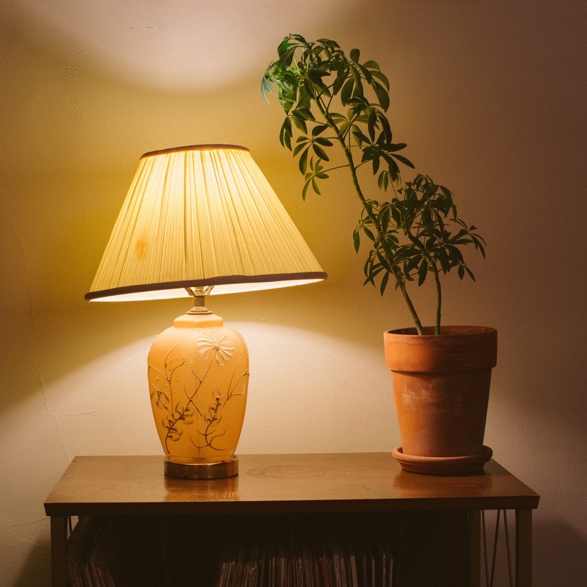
The real-world width of the terracotta pot is close to 0.22m.
At its longest, the terracotta saucer measures roughly 0.16m.
The width across the table lamp works out to 0.39m.
At full length, the table lamp measures close to 0.56m.
